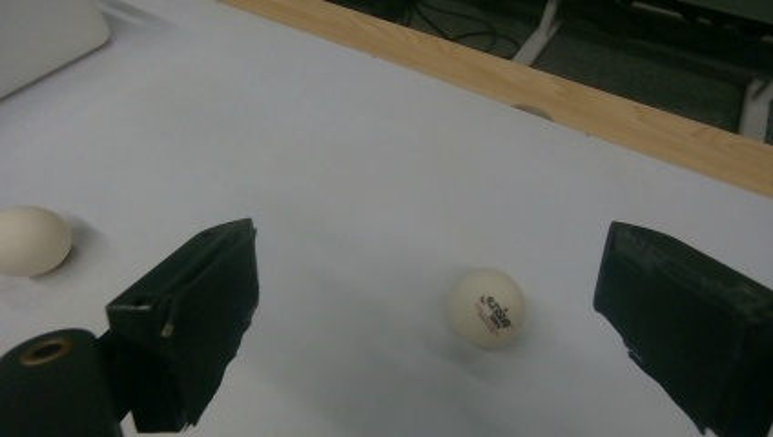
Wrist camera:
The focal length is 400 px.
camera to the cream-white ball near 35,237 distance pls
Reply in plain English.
I'd say 0.211 m.
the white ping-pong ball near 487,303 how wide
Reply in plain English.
About 0.036 m.
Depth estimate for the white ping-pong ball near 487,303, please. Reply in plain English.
0.190 m, roughly.
